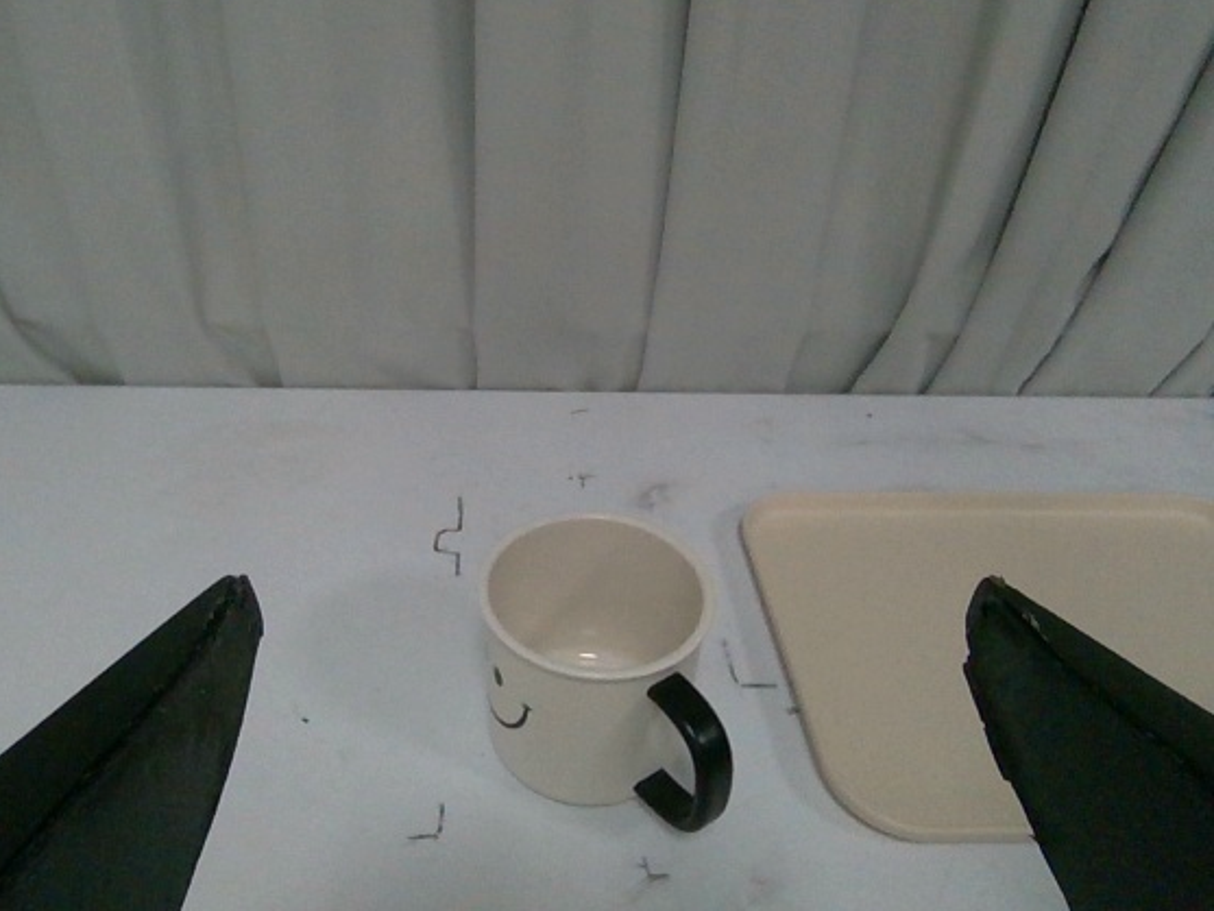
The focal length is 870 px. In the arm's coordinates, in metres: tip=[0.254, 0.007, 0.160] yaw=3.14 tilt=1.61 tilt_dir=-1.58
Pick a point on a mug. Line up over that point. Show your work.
Mug: at (587, 681)
Where the gripper would land: below the image
Error right in the image: about 0.023 m
Error up in the image: about 0.147 m
Image right, in the arm's axes = (cos(yaw), sin(yaw)) = (cos(3.14), sin(3.14)) = (-1.000, 0.002)
Image up, in the arm's axes = (-sin(yaw), cos(yaw)) = (-0.002, -1.000)
Move = error right * image right + error up * image up = 0.023 * (-1.000, 0.002) + 0.147 * (-0.002, -1.000) = (-0.023, -0.147) m
New position = tip + move = (0.254, 0.007) + (-0.023, -0.147) = (0.231, -0.140) m
Distance to move = sqrt((-0.023)^2 + (-0.147)^2) = 0.149 m
Lined up before the move (within 0.02 m)? 0.149 >= 0.02, so no
